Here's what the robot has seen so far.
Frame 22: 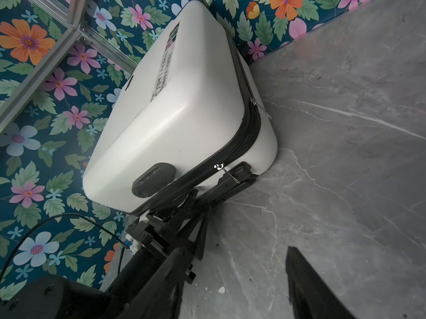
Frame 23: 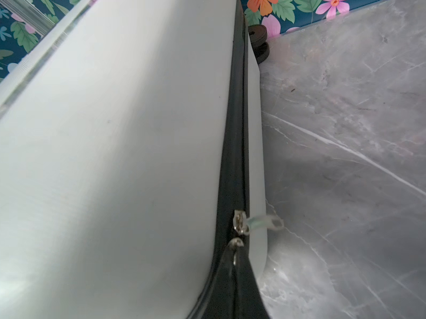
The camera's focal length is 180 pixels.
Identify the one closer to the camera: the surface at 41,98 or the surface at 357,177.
The surface at 41,98
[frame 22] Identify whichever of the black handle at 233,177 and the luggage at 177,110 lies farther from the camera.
The black handle
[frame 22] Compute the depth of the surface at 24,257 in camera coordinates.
58.5 centimetres
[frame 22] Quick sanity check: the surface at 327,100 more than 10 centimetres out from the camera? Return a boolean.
True
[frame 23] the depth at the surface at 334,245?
16.8 centimetres
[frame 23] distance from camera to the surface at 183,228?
7.8 centimetres
